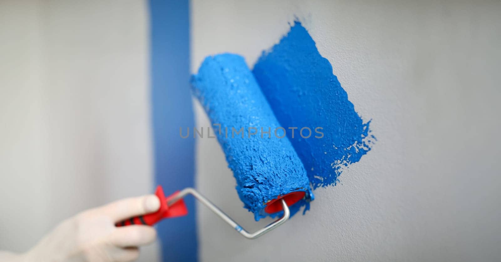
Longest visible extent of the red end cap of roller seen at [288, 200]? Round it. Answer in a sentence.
The maximum extent of the red end cap of roller seen at [288, 200] is roughly 5 centimeters.
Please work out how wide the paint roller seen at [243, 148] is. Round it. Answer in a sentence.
From the image, the width of the paint roller seen at [243, 148] is estimated at 18 centimeters.
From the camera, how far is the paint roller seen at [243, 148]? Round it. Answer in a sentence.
In this image, the depth of the paint roller seen at [243, 148] is roughly 32 centimeters.
